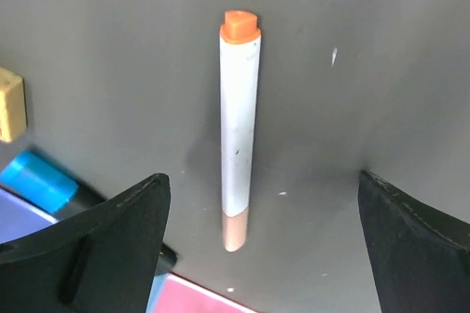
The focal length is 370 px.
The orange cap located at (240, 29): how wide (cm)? The orange cap located at (240, 29) is approximately 1.1 cm in width.
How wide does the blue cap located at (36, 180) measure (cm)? The real-world width of the blue cap located at (36, 180) is close to 2.1 cm.
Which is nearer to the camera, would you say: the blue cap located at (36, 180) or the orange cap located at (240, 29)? Between the orange cap located at (240, 29) and the blue cap located at (36, 180), the nearer to the camera turns out to be the orange cap.
